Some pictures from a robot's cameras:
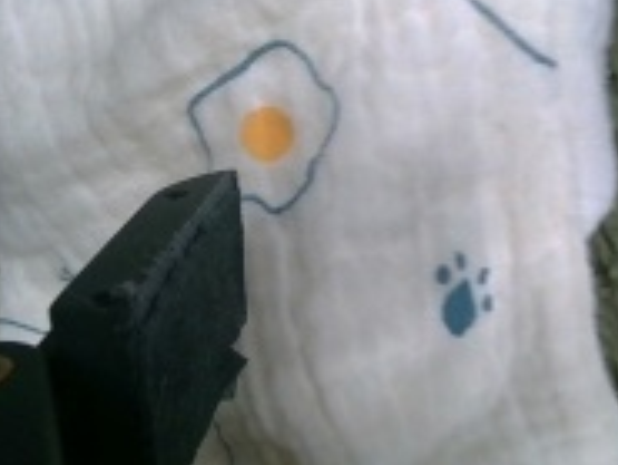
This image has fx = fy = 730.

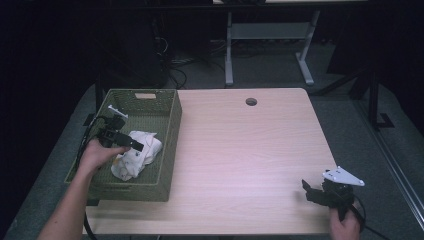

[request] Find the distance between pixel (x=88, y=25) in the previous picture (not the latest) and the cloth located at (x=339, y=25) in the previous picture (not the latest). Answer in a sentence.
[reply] It's about 5.0 cm.
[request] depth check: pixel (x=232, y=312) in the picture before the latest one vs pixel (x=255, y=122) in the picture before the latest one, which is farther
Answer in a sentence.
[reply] That's pixel (x=255, y=122) in the picture before the latest one.
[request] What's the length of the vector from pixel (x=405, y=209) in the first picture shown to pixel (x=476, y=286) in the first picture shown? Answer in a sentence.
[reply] It's about 2.1 cm.
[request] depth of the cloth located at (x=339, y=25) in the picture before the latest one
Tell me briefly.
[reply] About 12.6 cm from the camera.
